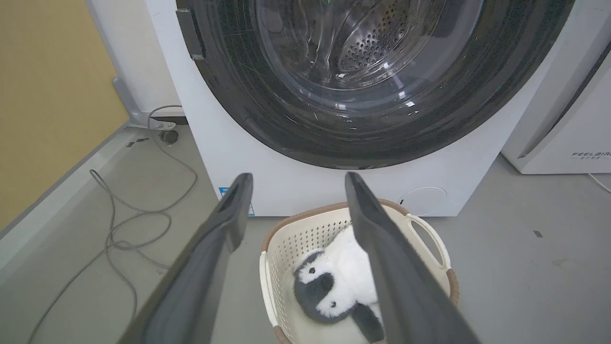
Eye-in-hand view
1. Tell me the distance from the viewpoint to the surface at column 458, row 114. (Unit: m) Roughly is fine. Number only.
0.36
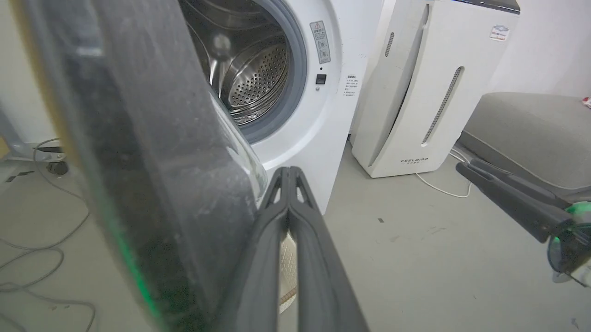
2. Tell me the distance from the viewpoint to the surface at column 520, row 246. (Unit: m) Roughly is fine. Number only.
0.78
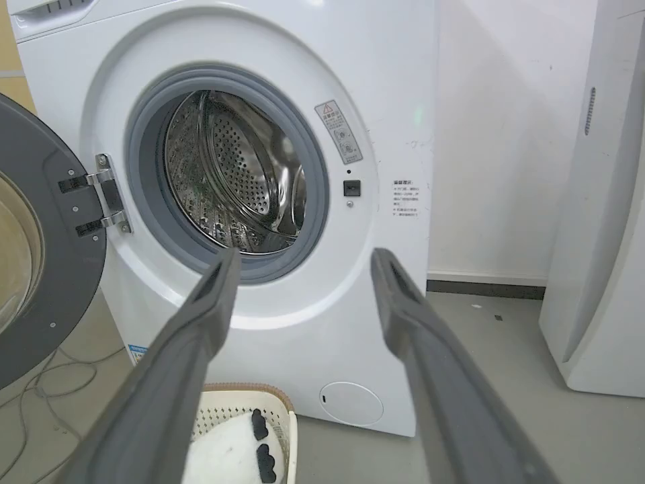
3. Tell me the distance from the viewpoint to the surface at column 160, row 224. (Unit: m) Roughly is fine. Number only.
0.55
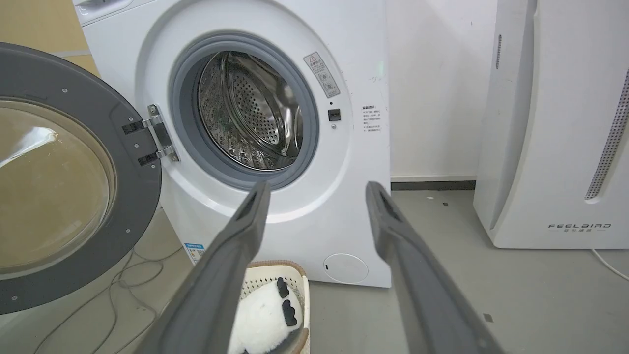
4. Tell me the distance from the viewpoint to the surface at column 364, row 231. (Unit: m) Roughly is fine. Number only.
0.54
